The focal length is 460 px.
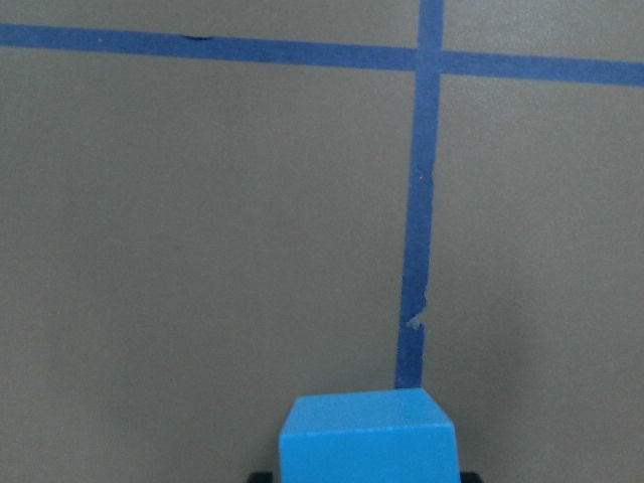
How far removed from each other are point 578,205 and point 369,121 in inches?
3.49

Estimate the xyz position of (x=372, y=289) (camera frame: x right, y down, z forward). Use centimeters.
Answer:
(2.0, 1.9, 18.1)

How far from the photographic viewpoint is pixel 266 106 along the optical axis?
0.626ft

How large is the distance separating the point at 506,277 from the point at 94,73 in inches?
7.40

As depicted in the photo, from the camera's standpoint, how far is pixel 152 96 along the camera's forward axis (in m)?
0.193

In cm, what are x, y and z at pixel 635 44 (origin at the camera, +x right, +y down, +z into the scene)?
(12.8, -8.0, 18.9)

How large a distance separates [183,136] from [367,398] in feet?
0.412

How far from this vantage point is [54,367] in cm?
18.1

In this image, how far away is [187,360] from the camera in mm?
180

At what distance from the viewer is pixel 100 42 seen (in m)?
0.196

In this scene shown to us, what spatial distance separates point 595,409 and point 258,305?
13.3cm

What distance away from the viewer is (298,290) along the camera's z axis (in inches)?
7.16

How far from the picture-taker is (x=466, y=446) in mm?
174

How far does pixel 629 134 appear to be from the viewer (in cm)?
18.5

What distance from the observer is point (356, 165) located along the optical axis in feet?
0.613

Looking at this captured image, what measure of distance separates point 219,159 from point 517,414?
15.2cm

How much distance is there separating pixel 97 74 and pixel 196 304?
0.346 feet

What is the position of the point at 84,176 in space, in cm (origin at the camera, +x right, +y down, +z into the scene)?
(-9.7, -2.6, 19.0)
